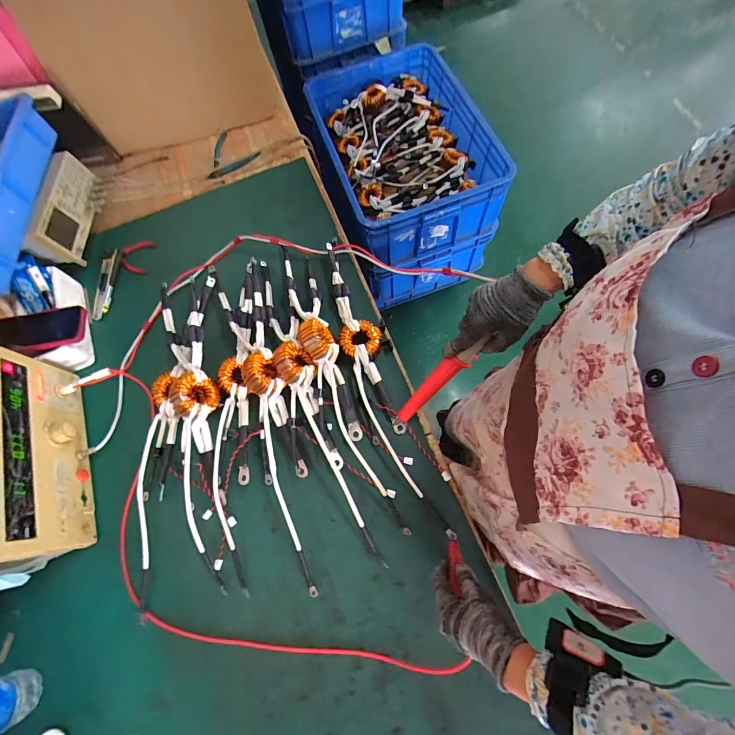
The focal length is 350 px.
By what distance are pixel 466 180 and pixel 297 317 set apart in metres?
0.750

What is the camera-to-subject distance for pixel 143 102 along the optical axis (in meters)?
1.041

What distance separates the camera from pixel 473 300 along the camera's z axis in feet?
1.534

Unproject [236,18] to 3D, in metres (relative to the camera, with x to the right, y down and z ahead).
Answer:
(-0.298, -0.795, 0.796)

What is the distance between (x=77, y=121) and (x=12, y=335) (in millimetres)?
502

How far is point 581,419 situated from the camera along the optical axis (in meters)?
0.247

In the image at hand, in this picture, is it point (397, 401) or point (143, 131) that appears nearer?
point (397, 401)

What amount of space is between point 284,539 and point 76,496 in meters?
0.354

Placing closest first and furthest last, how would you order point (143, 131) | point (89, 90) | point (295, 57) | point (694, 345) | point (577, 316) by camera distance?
point (694, 345)
point (577, 316)
point (89, 90)
point (143, 131)
point (295, 57)

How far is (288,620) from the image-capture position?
0.524m

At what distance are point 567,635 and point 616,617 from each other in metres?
0.057

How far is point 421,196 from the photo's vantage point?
3.470ft

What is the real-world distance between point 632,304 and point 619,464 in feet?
0.318

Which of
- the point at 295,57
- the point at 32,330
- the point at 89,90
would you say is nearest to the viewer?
the point at 32,330

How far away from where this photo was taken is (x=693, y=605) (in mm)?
185

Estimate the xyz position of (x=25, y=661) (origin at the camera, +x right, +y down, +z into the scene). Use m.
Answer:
(-0.534, 0.460, 0.546)

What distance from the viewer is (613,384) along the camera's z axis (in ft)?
0.703

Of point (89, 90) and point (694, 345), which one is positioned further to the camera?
point (89, 90)

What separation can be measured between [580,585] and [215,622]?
508 millimetres

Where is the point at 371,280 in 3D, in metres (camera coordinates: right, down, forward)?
(0.013, -0.290, 1.160)

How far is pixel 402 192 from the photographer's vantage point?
104.3 centimetres

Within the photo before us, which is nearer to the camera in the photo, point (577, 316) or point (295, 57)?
point (577, 316)

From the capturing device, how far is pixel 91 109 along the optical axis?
3.449 feet
